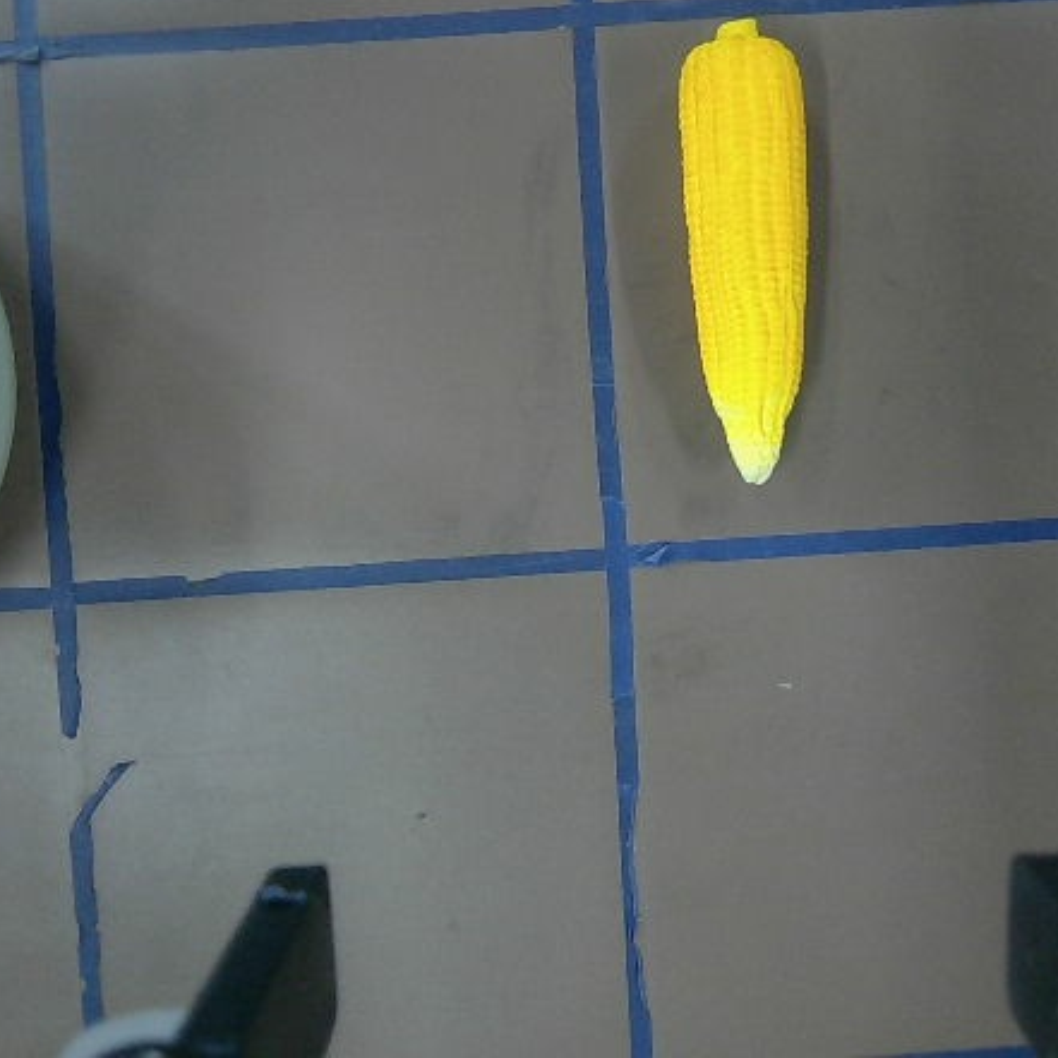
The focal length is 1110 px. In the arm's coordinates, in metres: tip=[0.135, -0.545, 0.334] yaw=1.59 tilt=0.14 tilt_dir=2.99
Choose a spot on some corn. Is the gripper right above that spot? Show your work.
Corn: at (737, 97)
Spot straight below the gripper: (598, 642)
Gap right in the picture: about 0.057 m
Gap up in the picture: about 0.222 m
Picture right, in the arm's axes = (cos(yaw), sin(yaw)) = (cos(1.59), sin(1.59)) = (-0.019, 1.000)
Picture up, in the arm's axes = (-sin(yaw), cos(yaw)) = (-1.000, -0.019)
Move = gap right * picture right + gap up * picture up = 0.057 * (-0.019, 1.000) + 0.222 * (-1.000, -0.019) = (-0.223, 0.053) m
New position = tip + move = (0.135, -0.545) + (-0.223, 0.053) = (-0.088, -0.492) m
Length of the move = sqrt((-0.223)^2 + 0.053^2) = 0.229 m
Lined up (within 0.02 m)? 0.229 >= 0.02, so no
